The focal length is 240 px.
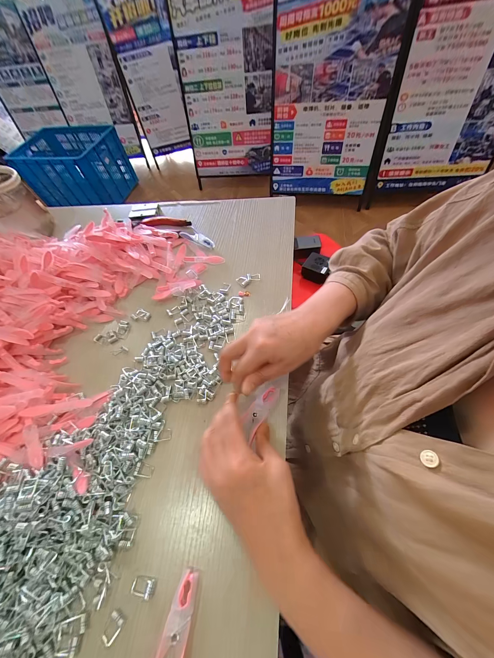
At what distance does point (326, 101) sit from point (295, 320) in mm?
1715

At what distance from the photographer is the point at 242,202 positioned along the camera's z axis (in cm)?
54.4

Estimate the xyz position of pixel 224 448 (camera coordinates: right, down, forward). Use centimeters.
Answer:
(-2.2, 11.3, 22.9)

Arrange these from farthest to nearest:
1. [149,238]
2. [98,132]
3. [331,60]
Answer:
[98,132]
[331,60]
[149,238]

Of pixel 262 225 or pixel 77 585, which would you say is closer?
pixel 77 585

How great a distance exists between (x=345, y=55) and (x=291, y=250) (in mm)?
1679

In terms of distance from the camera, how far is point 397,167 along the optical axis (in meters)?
1.46

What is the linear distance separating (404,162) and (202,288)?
5.598ft

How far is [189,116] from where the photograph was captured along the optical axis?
5.182 feet

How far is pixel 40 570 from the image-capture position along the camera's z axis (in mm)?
247

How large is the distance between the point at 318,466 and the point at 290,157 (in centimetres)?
171.0

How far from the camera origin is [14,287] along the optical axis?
39.3 cm

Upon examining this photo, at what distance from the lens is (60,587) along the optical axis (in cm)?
24.3

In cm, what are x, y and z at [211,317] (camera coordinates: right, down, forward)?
(-5.8, -1.9, 39.1)

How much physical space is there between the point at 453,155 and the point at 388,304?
1833 millimetres

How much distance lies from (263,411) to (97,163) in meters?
2.16

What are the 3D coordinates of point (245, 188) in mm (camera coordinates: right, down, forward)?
(-13, -1063, 1828)

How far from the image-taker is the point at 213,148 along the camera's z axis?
163.5 centimetres

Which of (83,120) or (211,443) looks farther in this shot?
(83,120)

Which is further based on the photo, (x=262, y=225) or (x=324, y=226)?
(x=324, y=226)

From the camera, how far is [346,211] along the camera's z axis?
5.215 ft

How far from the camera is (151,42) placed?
1735mm

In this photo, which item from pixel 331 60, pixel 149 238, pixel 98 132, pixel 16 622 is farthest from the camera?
pixel 98 132
